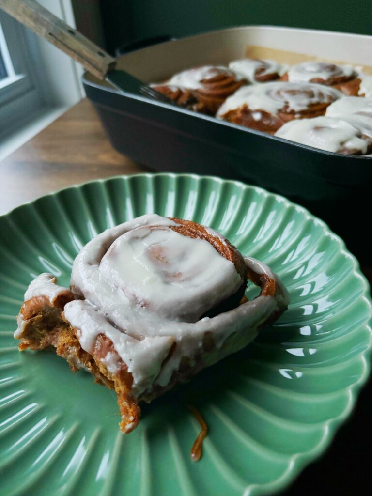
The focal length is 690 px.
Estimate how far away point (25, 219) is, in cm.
41.2
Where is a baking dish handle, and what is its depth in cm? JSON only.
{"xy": [142, 44], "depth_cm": 68.0}
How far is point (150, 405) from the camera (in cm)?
31.3
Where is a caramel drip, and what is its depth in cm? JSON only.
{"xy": [200, 435], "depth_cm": 29.9}
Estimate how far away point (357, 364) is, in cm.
30.3
